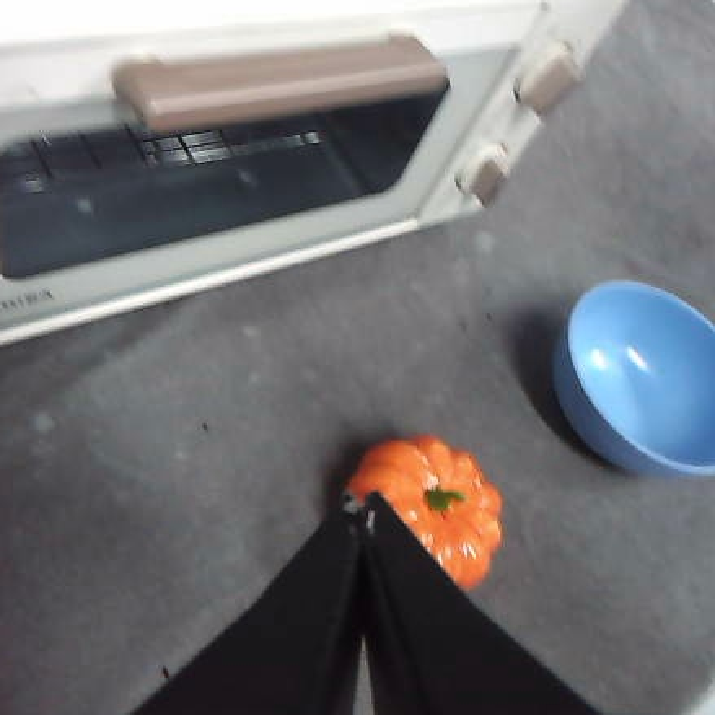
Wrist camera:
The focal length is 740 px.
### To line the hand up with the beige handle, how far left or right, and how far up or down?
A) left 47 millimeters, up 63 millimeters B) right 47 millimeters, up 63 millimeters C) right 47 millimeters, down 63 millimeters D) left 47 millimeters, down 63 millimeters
A

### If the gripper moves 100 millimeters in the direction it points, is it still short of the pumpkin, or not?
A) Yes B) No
A

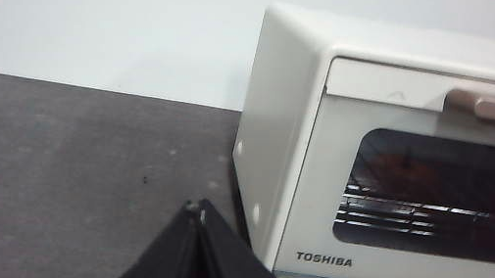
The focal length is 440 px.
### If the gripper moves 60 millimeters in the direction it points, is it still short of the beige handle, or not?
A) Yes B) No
A

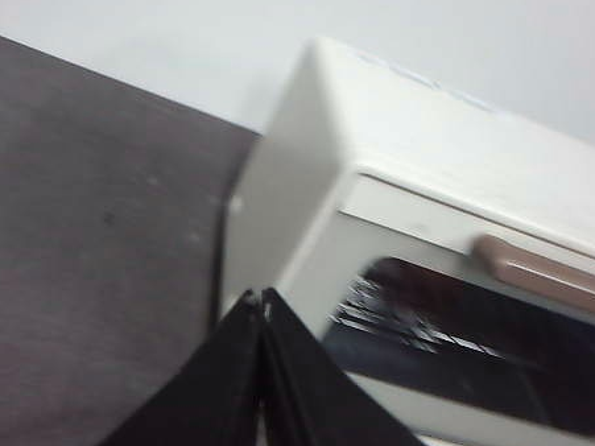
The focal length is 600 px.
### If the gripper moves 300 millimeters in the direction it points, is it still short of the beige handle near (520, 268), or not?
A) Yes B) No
B

